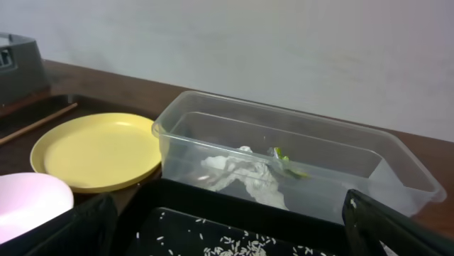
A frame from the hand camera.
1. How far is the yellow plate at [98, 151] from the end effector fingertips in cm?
Approximately 32.3 cm.
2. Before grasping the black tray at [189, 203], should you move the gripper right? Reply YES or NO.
NO
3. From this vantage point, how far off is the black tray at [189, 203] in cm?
About 27.5 cm.
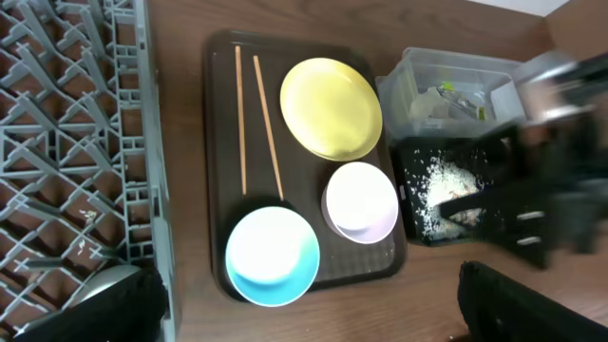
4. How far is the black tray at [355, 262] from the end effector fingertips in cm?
Approximately 39.7 cm.
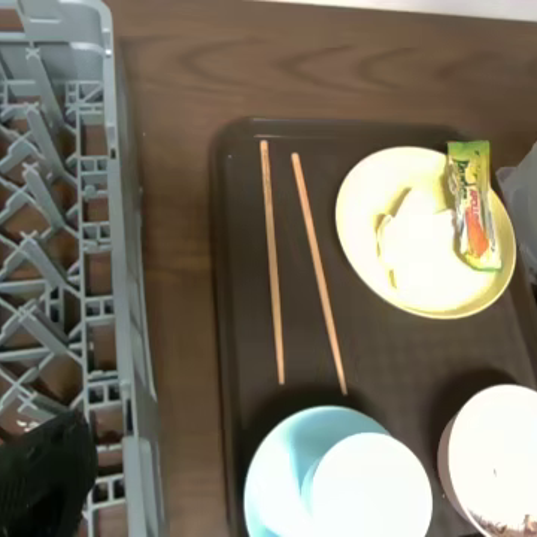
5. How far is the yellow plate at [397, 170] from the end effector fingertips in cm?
Approximately 43.2 cm.
